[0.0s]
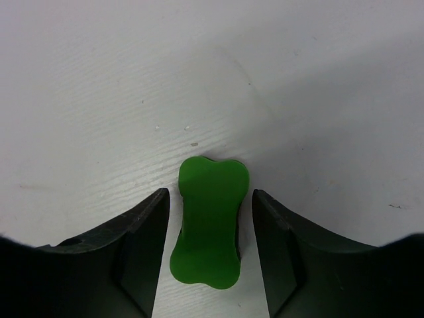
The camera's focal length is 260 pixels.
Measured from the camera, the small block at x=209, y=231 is 141 mm away.
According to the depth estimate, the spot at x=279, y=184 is 153 mm from the camera.
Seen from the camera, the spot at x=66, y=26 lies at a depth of 168 mm.
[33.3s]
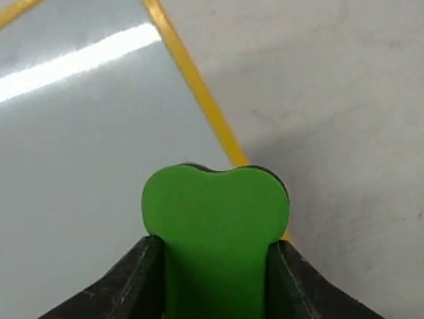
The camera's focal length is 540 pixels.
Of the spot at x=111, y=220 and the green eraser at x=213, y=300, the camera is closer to the green eraser at x=213, y=300.
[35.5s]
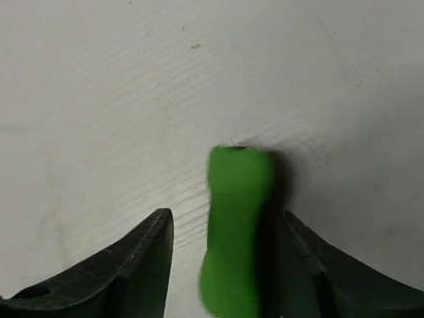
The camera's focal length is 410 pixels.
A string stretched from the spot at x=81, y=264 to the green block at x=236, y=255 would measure 65 mm.
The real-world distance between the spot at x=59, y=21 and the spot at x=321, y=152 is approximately 151 mm.
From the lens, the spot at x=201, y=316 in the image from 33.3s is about 138 mm away.
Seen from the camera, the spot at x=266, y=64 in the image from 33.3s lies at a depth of 346 mm.
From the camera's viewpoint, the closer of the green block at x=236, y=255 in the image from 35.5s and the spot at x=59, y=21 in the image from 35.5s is the green block at x=236, y=255 in the image from 35.5s.
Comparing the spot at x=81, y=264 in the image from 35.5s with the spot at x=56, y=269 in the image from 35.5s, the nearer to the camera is the spot at x=81, y=264 in the image from 35.5s.
